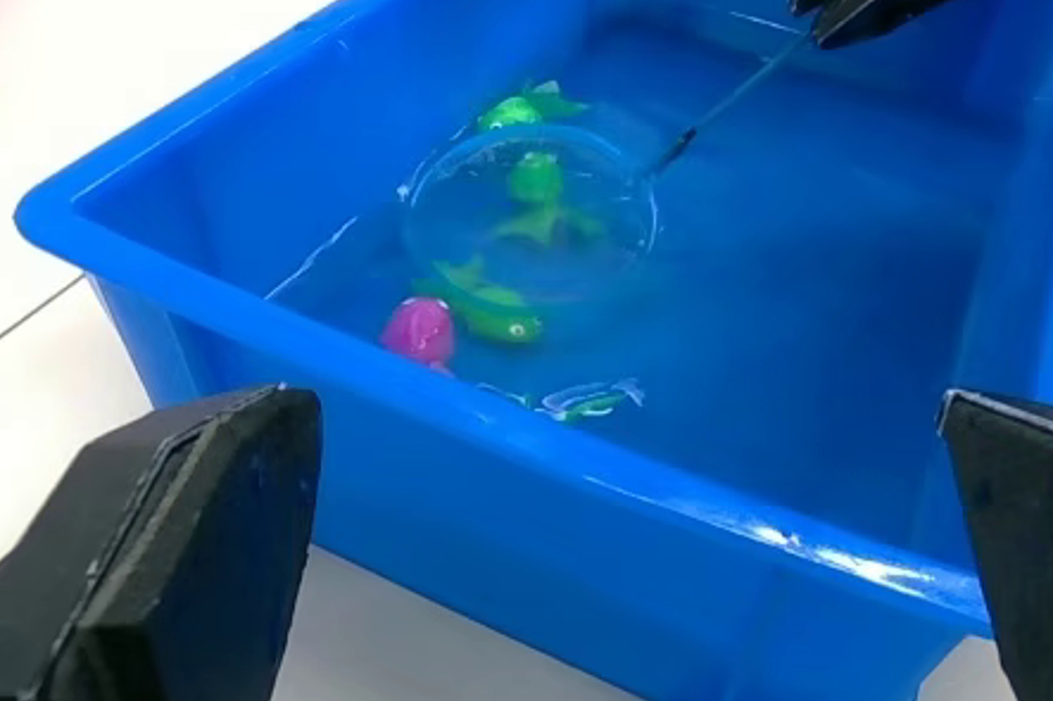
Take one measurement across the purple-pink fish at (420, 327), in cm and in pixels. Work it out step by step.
True size ≈ 1.7 cm
Edges: (392, 315), (453, 341)
Apparent size = √((453 - 392)² + (341 - 315)²) = 66 px
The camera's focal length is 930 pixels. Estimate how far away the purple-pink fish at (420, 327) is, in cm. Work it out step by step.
Distance from the camera = focal length · true size / apparent size = 930 · 1.7 / 66 = 24.0 cm
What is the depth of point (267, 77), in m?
0.22
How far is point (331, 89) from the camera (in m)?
0.24
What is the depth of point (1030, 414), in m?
0.08
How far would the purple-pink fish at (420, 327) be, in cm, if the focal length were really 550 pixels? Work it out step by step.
Distance from the camera = focal length · true size / apparent size = 550 · 1.7 / 66 = 14.2 cm
